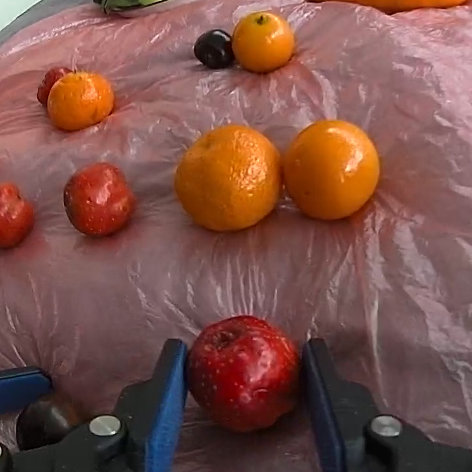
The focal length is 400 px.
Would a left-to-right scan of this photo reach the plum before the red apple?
yes
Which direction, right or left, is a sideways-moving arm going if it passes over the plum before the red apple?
right
